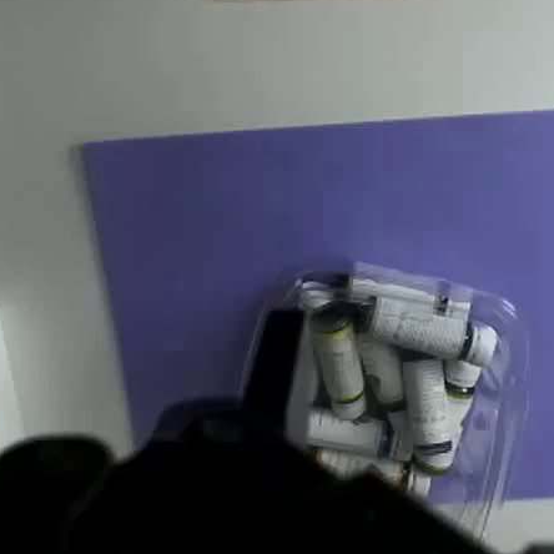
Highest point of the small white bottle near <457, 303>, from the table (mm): 35
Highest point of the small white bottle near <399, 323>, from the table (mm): 51
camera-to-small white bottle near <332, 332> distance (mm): 529
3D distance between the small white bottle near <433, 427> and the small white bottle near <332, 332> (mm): 89
